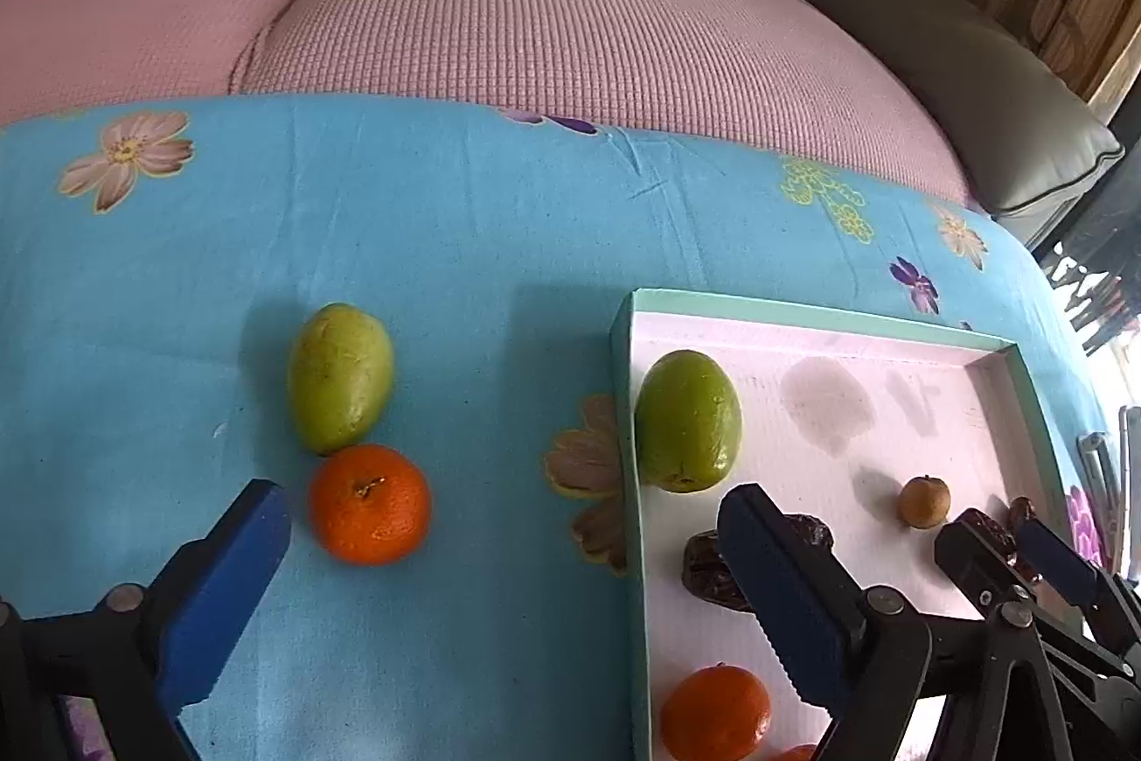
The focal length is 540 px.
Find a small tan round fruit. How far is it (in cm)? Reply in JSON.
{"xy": [925, 500], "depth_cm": 17.1}
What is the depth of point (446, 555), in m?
0.17
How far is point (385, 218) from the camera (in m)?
0.24
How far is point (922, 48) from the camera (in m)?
0.46
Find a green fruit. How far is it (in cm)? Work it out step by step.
Pixel: (342, 350)
Edge pixels: (288, 379), (393, 379)
Span in pixels = 393 - 288 = 105 px
True span ≈ 3.5 cm
Depth = focal length * true span / span in pixels = 540 * 3.5 / 105 = 18.0 cm
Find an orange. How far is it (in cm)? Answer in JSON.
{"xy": [371, 505], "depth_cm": 14.6}
